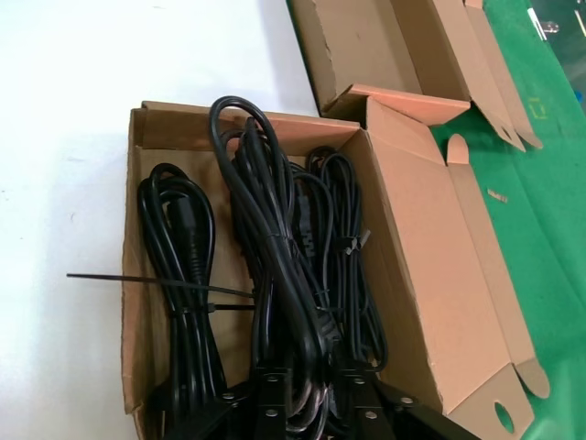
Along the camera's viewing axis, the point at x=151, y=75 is 29.8 centimeters out.
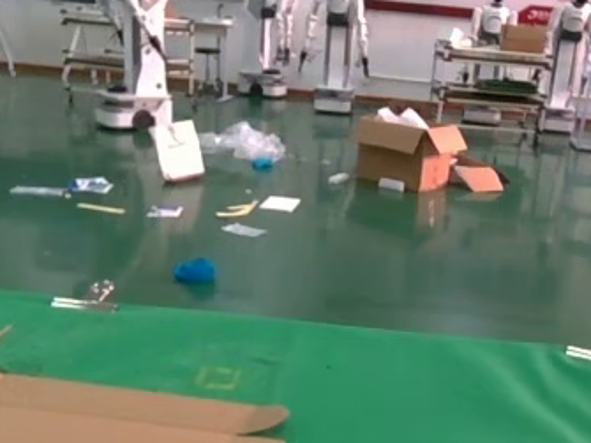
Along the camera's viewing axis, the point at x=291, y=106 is 678.1 centimeters out.
